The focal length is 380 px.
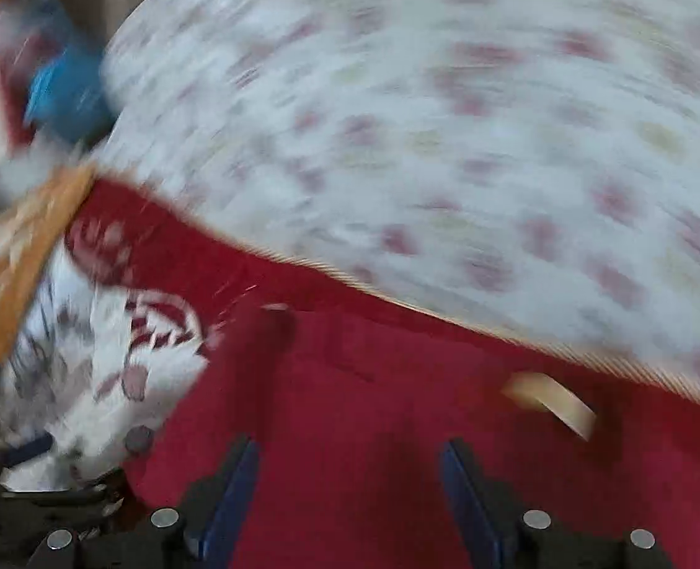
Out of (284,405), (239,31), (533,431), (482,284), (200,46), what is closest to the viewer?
(533,431)

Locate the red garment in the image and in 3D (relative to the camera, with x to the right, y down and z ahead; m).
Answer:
(386, 537), at (0.019, 0.125, 0.159)

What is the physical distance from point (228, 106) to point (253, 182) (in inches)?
4.01

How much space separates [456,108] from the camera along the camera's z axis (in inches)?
9.92

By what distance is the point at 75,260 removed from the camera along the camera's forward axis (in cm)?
35.6

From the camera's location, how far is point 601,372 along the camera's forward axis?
226 millimetres

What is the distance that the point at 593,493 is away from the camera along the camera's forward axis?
15.3cm

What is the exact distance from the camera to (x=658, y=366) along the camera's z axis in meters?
0.204

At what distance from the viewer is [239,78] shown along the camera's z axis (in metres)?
0.374

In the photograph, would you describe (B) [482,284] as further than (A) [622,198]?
Yes

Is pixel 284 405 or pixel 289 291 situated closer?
pixel 284 405

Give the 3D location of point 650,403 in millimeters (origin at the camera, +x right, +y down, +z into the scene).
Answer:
(206, 72, 190)

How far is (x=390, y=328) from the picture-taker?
269mm

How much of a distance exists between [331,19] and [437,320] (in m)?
0.299

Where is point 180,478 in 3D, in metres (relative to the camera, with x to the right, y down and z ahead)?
(-0.096, 0.105, 0.177)

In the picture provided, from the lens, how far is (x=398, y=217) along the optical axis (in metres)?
0.296

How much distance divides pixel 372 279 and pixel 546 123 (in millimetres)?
196

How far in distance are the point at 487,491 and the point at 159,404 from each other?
250 millimetres
